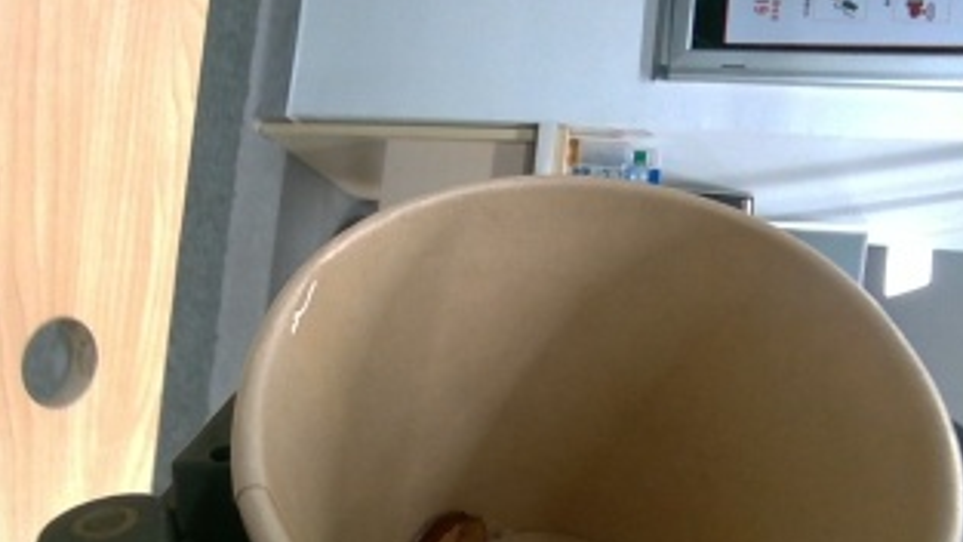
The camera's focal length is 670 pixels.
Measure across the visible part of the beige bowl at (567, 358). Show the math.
Actual span ≈ 7.4 cm
Opposite edges: (235, 443), (955, 443)
Apparent span = 955 − 235 = 720 px
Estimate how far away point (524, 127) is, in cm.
145.9
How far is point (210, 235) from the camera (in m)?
1.435
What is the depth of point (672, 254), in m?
0.100
